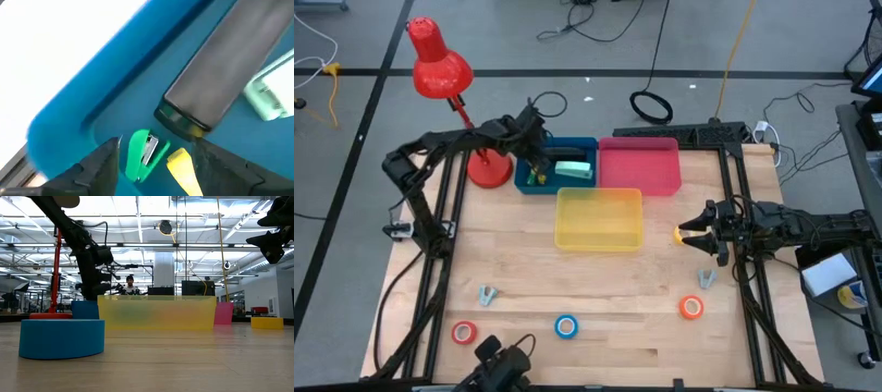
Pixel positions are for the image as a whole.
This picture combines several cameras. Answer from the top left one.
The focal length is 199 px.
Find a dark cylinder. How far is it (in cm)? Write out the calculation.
Location: (225, 69)
Opposite edges: (207, 39), (253, 74)
Span in the image = √((253 - 207)² + (74 - 39)²) = 58 px
Actual span ≈ 2.6 cm
Distance from the camera = focal length · actual span / span in the image = 199 · 2.6 / 58 = 8.9 cm
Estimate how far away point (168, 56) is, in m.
0.153
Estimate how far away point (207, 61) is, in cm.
9.0
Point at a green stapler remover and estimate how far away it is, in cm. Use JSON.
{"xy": [142, 156], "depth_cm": 13.7}
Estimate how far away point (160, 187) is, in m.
0.150
